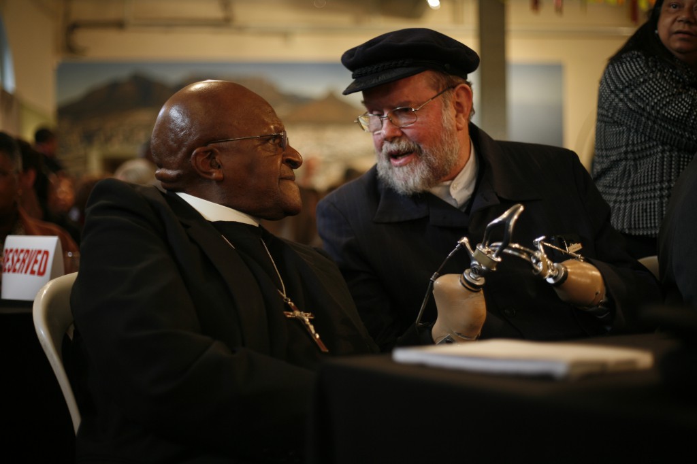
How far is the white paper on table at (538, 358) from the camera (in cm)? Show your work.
Opposite edges: (392, 352), (653, 365)
Actual size ≈ 33.3 cm
Apparent size = √((653 − 392)² + (365 − 352)²) = 261 px
Focal length ≈ 770 px
Depth = focal length × actual size / apparent size = 770 × 33.3 / 261 = 98.2 cm
